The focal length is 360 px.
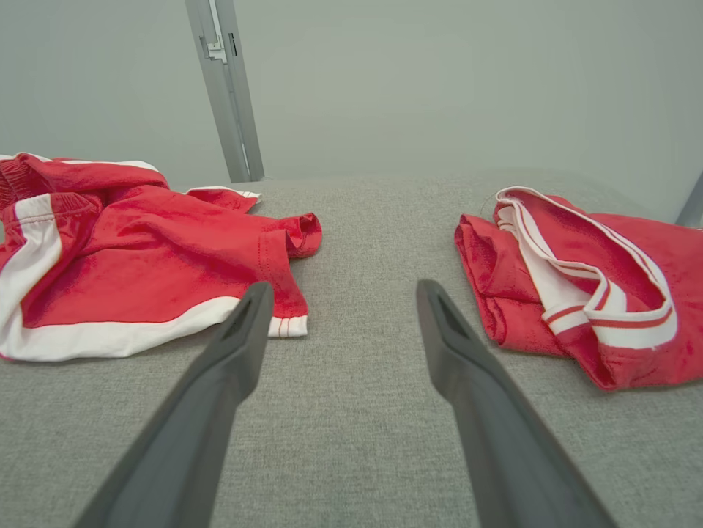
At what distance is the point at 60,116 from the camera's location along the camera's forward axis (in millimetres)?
595

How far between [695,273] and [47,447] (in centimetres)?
37.8

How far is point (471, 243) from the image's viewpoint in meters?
0.262

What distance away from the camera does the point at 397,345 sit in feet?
0.689

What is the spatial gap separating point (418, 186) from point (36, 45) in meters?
0.652

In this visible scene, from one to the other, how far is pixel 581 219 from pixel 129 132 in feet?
2.269

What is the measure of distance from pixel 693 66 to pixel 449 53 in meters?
0.423

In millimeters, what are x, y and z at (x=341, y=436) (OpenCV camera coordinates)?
(-5, 82, 170)

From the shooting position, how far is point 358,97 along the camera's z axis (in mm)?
600

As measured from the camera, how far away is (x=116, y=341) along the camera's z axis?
0.203m

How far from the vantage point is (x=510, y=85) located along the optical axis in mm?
602

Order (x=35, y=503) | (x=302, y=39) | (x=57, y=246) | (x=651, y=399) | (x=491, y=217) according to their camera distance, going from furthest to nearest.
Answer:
(x=302, y=39), (x=491, y=217), (x=57, y=246), (x=651, y=399), (x=35, y=503)

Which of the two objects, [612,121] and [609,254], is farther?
[612,121]

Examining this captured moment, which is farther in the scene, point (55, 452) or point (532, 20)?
point (532, 20)

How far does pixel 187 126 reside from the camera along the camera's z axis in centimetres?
61.7

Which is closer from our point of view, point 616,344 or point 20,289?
point 616,344

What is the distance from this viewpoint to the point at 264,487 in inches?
6.05

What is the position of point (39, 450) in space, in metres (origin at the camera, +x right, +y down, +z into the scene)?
(-0.150, 0.090, 0.160)

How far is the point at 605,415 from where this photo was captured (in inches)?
7.15

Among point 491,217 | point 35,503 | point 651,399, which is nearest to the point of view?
point 35,503

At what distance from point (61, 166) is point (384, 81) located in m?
0.472

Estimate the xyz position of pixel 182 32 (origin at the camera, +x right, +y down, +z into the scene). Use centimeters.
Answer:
(-26.1, -35.8, 53.4)

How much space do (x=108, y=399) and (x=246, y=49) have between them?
21.90 inches
